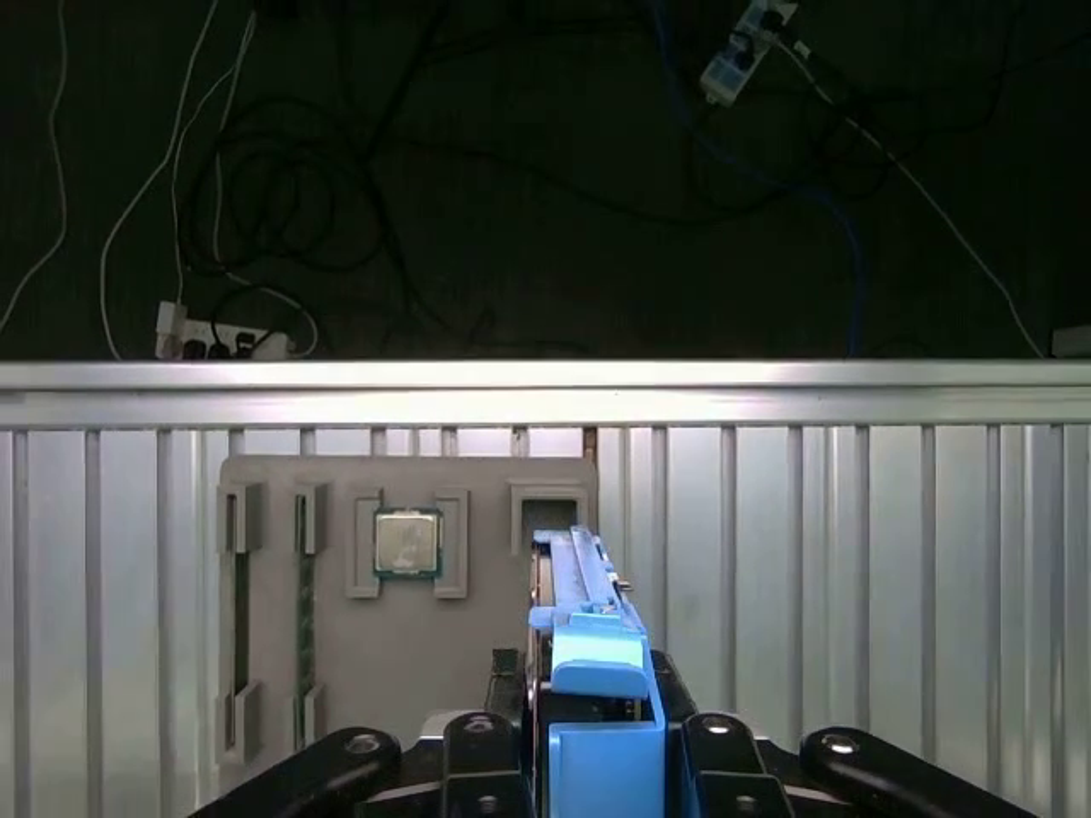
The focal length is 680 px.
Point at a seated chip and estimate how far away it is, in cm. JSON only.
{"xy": [409, 542], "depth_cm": 35.8}
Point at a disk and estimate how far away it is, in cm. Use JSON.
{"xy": [575, 588], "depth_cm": 16.7}
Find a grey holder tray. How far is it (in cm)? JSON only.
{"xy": [341, 667], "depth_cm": 36.8}
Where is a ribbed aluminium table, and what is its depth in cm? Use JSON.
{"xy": [853, 564], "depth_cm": 38.9}
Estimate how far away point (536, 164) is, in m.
1.210
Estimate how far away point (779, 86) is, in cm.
121.8
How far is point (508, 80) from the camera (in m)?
1.203
